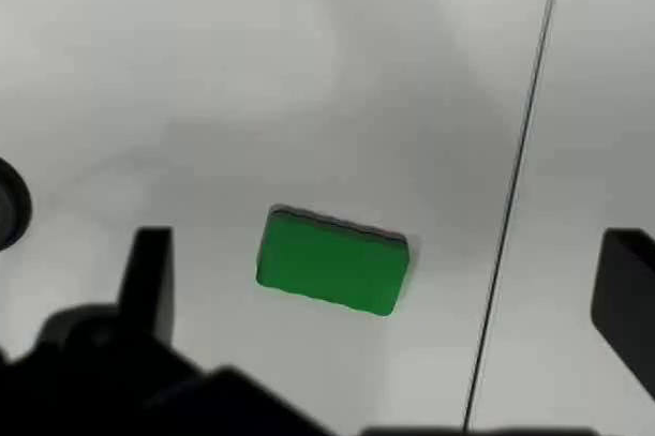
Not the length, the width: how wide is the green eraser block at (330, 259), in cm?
About 6.1 cm.
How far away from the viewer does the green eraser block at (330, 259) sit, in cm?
About 57.5 cm.
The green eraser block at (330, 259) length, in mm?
About 106 mm.
